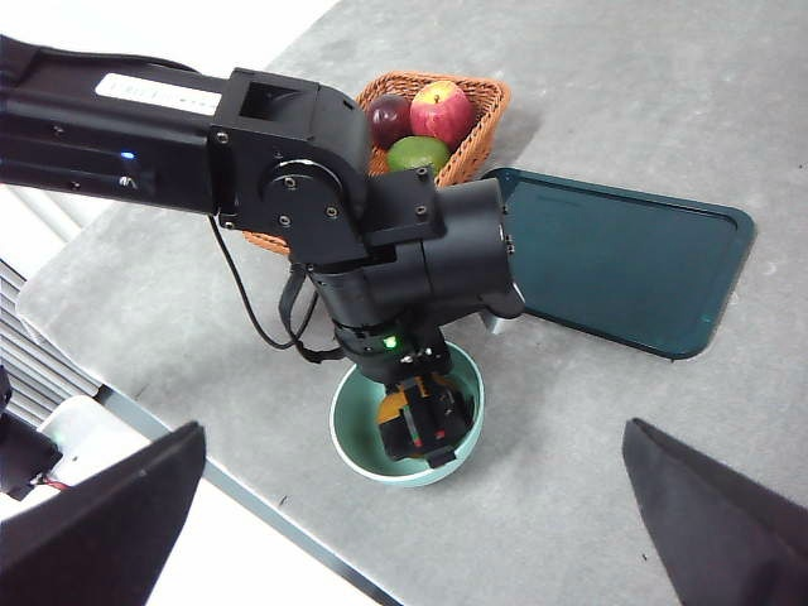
> Please state where the red apple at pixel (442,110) is relative to the camera as three numbers (x, y, z) in inches, using axes x right, y down, z forward.
1.2, -8.0, 23.8
